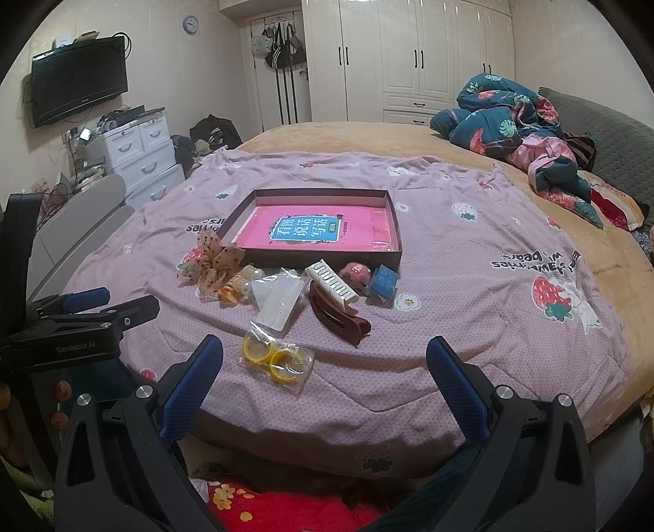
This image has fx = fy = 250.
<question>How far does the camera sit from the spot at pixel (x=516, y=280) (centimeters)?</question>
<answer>31.5cm</answer>
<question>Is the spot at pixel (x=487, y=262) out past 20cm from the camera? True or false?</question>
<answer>true</answer>
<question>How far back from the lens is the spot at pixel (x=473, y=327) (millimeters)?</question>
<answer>268mm</answer>
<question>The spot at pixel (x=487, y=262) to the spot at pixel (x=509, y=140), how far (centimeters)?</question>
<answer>93.9cm</answer>
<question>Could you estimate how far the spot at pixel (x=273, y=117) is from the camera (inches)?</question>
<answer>119.7in</answer>
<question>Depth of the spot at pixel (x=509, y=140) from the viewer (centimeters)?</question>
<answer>81.3cm</answer>
